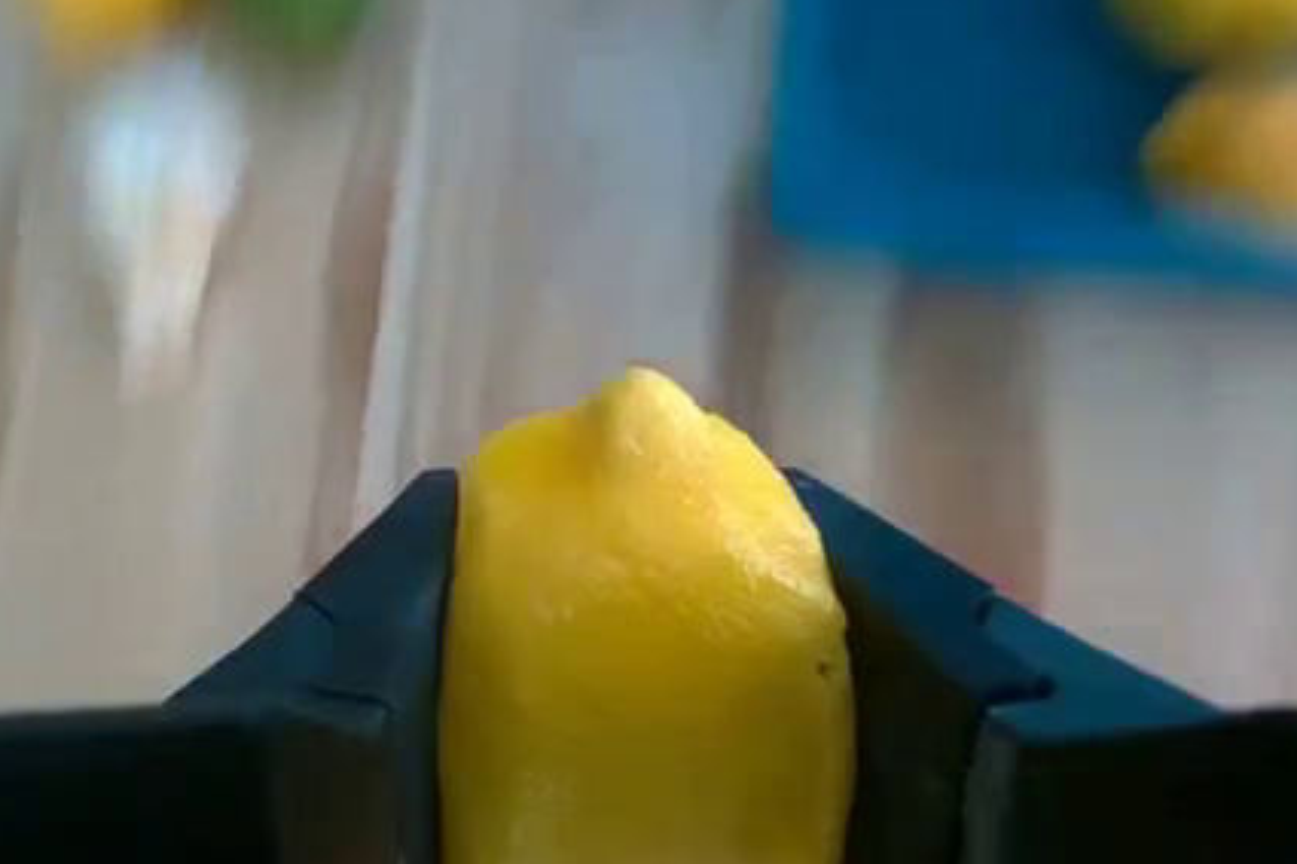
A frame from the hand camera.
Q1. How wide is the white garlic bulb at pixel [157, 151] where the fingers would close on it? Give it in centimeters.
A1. 3.5 cm

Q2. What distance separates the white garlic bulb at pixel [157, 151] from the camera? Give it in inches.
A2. 9.3 in

